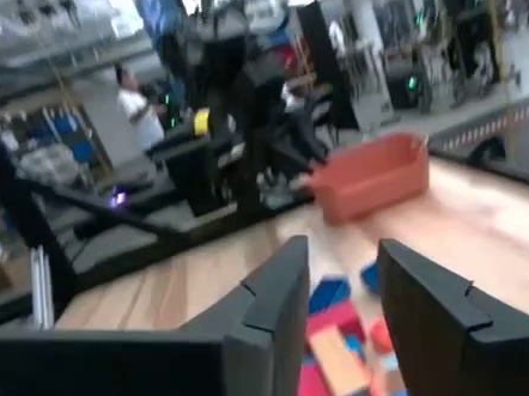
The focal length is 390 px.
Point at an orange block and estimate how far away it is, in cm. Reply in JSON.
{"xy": [345, 373], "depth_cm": 28.1}
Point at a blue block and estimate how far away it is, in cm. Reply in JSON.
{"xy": [332, 292], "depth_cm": 41.2}
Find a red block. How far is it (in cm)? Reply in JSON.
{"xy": [312, 377], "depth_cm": 29.9}
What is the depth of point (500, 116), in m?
3.673
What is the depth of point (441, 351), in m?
0.067
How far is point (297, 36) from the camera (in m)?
4.355
